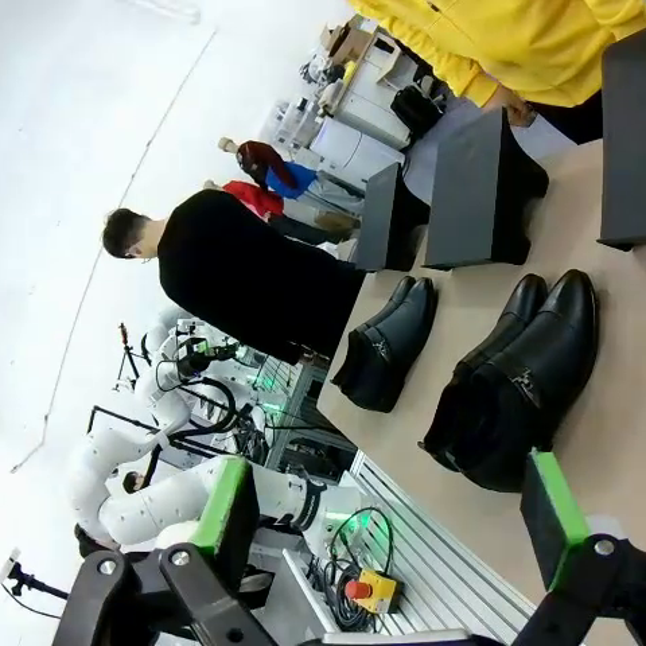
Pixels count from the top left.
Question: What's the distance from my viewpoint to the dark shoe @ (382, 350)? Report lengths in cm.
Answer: 88.0cm

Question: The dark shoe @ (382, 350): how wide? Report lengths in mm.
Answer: 121mm

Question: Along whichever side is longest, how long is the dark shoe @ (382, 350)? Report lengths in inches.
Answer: 10.0in

